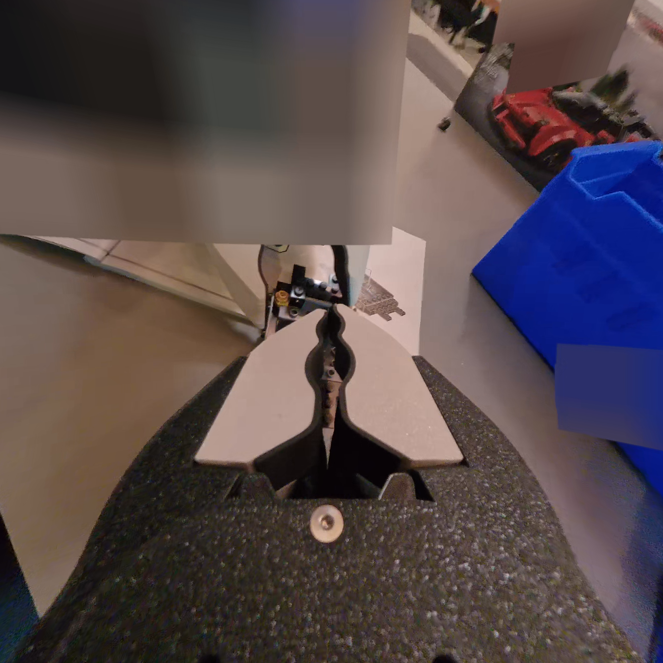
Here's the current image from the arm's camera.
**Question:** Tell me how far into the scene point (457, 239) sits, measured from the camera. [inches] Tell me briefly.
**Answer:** About 10.5 inches.

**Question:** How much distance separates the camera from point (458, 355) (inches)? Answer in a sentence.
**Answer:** It's roughly 7.9 inches from the lens.

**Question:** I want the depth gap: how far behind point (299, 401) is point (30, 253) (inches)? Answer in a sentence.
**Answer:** It's 2.4 inches farther away.

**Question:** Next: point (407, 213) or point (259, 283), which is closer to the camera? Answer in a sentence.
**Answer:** Point (259, 283) is the nearer one.

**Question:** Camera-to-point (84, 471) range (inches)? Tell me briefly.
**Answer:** About 4.4 inches from the camera.

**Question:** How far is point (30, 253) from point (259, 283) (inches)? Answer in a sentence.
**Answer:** I'd say 4.7 inches.

